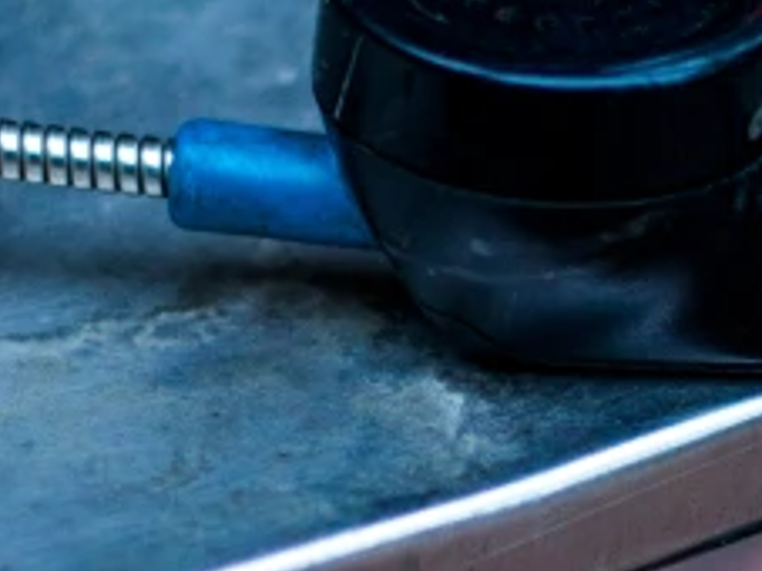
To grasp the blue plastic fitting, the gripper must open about 1.4 centimetres.
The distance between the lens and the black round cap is 61.9 centimetres.
